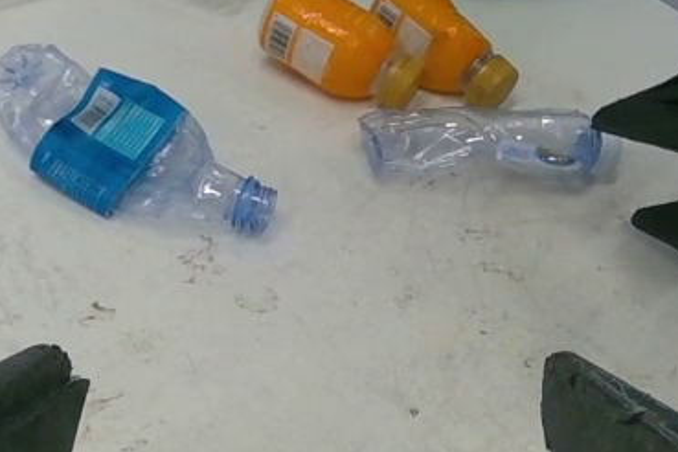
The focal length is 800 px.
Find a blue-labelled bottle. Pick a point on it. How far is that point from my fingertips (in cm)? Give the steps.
Where the fingertips would meet: pixel (304, 365), depth ≈ 14.9 cm
Blue-labelled bottle: pixel (111, 140), depth ≈ 50.6 cm
Forward = object depth − fingertip depth = 50.6 − 14.9 = 35.7 cm
Right of the fingertips ≈ -13.5 cm
Down from the fingertips ≈ -10.2 cm
Total distance = √(forward² + right² + down²) = √(35.7² + (-13.5)² + (-10.2)²) = 39.5 cm
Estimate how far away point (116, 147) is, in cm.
50.3
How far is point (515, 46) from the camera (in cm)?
65.5
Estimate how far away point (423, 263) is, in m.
0.50
